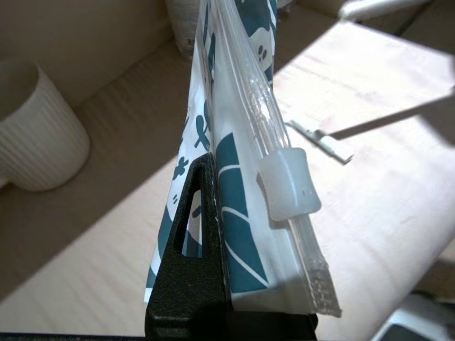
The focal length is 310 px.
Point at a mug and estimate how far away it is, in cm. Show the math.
Pixel: (45, 146)
Endpoints: (5, 60), (16, 185)
Size in pixels = √((16 - 5)² + (185 - 60)²) = 125 px
True size ≈ 11.5 cm
Distance from the camera = focal length · true size / size in pixels = 310 · 11.5 / 125 = 28.5 cm
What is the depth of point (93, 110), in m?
0.356
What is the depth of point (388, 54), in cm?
31.0
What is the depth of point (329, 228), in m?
0.232
